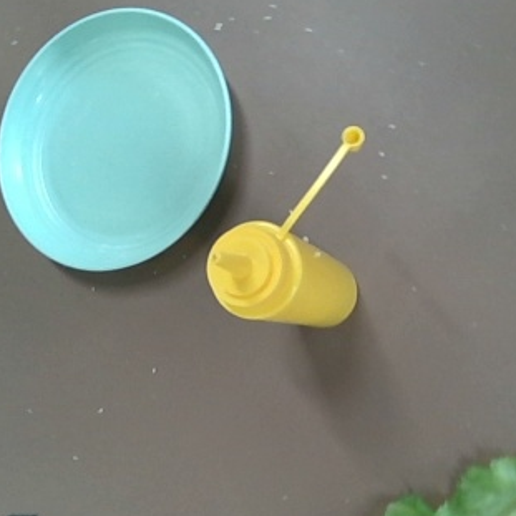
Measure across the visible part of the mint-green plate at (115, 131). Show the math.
Physical size ≈ 19.6 cm
Edges: (115, 10), (115, 267)
Size in pixels = 267 - 10 = 257 px
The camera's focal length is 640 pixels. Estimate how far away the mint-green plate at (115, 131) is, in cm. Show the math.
Depth = focal length * physical size / size in pixels = 640 * 19.6 / 257 = 48.8 cm
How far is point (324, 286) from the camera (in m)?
0.350
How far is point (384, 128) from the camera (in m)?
0.437
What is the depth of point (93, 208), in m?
0.497
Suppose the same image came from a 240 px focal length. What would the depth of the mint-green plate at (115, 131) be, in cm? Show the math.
Depth = focal length * physical size / size in pixels = 240 * 19.6 / 257 = 18.3 cm
